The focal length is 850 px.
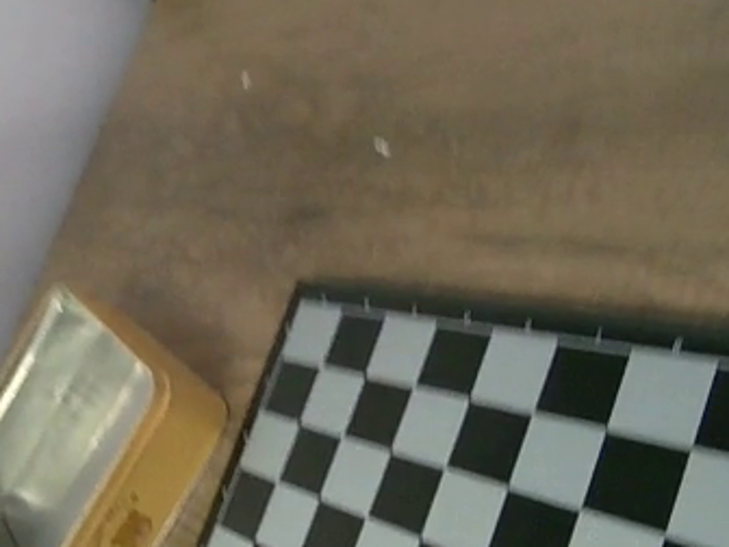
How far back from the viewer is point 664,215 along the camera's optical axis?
0.373m

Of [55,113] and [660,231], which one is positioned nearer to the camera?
[660,231]

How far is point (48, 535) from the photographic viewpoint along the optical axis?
1.854ft

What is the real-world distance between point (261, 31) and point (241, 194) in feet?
0.502

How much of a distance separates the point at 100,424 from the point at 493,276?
32.6 cm

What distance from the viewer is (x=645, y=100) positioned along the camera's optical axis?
40.5 centimetres

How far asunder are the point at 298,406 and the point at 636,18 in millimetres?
249

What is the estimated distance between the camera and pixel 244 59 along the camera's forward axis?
66.2 cm

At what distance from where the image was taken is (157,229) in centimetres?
63.9

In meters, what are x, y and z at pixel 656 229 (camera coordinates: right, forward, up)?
(0.120, 0.372, 0.018)

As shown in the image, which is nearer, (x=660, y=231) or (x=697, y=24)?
(x=660, y=231)

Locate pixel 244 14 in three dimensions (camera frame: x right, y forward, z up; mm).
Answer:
(-99, 694, 209)

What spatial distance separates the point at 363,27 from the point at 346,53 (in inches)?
0.78

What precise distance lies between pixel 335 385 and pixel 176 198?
0.275 m

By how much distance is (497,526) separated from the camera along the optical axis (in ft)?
1.105

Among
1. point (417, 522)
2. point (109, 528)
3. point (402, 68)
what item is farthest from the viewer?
point (402, 68)

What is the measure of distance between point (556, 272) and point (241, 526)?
7.82 inches

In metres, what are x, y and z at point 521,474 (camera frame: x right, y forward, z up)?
(0.061, 0.340, -0.080)

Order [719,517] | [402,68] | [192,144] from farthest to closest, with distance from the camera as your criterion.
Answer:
[192,144] > [402,68] > [719,517]

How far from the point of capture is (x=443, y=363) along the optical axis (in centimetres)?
38.9

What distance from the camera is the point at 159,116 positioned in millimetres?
716

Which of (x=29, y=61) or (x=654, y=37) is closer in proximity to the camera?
(x=654, y=37)

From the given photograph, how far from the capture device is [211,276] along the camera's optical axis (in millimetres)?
566
